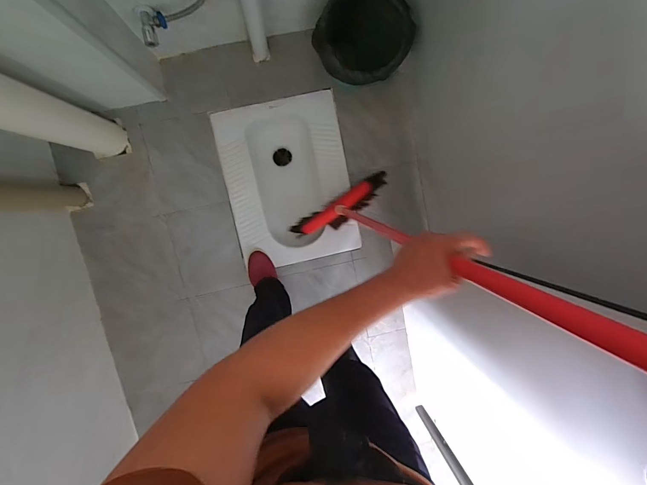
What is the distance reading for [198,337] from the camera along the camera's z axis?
1.275 metres

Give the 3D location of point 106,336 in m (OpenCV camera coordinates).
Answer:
(-0.806, 0.347, 1.264)

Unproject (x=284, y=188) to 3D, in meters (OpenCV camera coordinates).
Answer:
(-0.163, -0.228, 1.442)

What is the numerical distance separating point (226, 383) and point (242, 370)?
0.74 inches

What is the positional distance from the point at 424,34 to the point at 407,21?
87 millimetres

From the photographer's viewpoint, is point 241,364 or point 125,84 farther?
point 125,84

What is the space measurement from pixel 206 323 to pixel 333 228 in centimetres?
59.2

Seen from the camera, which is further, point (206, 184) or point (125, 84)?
point (206, 184)

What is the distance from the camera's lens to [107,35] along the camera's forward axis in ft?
2.608

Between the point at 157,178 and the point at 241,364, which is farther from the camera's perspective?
the point at 157,178

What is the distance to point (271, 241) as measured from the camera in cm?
127.2

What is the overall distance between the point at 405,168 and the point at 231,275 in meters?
0.768

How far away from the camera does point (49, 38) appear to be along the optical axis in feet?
2.676

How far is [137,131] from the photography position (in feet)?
3.869

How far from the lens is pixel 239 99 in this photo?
1234 millimetres

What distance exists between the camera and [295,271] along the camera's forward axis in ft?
4.203

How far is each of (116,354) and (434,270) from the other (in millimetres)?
1298

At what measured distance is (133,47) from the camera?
36.78 inches

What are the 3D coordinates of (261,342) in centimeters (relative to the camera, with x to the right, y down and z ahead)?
(-6.2, 10.0, 34.1)

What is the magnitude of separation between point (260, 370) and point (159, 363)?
1118 mm

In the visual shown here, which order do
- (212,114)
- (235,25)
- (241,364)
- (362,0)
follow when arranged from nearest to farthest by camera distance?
(241,364) → (362,0) → (235,25) → (212,114)

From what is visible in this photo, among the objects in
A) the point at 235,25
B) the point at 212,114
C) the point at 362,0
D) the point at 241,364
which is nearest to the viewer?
the point at 241,364

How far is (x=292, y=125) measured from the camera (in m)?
1.386
